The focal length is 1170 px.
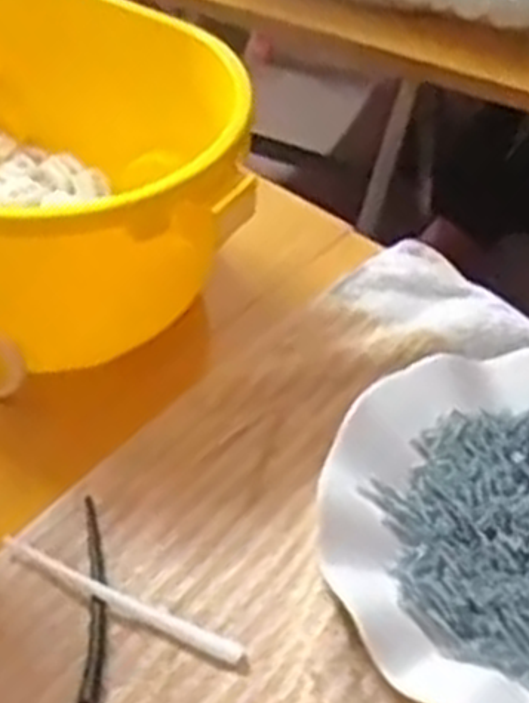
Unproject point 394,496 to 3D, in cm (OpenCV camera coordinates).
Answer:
(5.0, 5.5, 45.0)

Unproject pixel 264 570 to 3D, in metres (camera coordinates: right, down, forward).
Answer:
(0.000, 0.081, 0.439)

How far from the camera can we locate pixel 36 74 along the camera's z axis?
22.21 inches

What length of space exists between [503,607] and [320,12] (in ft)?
1.51

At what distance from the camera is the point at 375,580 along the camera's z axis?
421 mm

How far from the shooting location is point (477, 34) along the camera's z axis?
0.75 meters

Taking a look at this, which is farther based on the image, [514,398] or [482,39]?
[482,39]

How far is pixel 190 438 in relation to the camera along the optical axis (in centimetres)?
48.6

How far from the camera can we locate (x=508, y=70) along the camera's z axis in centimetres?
74.0

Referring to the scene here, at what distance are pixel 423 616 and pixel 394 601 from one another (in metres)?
0.01

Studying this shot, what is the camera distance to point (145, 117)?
546mm

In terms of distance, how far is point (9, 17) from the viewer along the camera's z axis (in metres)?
0.55

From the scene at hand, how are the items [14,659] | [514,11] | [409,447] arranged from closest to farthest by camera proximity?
[14,659] < [409,447] < [514,11]

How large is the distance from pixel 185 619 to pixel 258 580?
0.03m

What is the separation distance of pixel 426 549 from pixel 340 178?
3.421ft

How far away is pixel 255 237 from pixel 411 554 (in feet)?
0.68

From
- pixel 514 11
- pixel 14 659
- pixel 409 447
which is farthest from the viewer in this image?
pixel 514 11

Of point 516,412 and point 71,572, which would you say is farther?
point 516,412

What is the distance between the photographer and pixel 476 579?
0.43 m

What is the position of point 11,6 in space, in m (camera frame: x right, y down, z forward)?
(-0.120, -0.163, 0.548)

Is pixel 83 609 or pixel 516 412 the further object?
pixel 516 412

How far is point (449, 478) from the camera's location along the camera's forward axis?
0.46 m

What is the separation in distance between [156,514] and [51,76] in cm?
23.2
